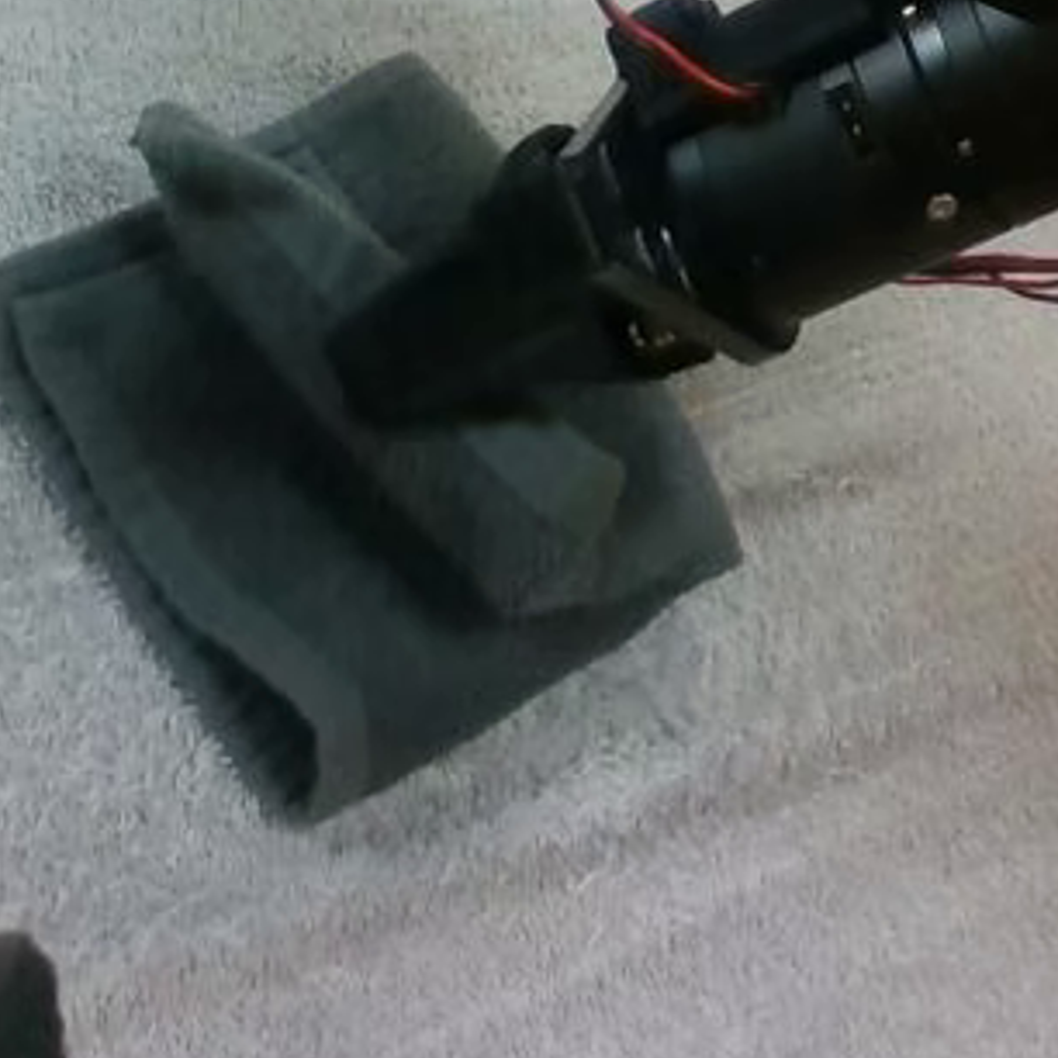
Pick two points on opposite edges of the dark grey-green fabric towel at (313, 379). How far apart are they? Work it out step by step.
True span ~ 13.4 cm
Opposite edges: (142, 126), (528, 695)
Span in pixels = sqrt((528 - 142)**2 + (695 - 126)**2) = 688 px
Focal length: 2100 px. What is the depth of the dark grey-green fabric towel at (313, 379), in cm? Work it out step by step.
Distance from the camera = focal length * true span / span in pixels = 2100 * 13.4 / 688 = 40.9 cm
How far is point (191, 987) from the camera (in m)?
0.367
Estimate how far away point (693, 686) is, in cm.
45.4
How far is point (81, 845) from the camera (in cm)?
36.7
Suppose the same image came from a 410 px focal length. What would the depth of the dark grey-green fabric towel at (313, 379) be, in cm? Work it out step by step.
Distance from the camera = focal length * true span / span in pixels = 410 * 13.4 / 688 = 8.0 cm
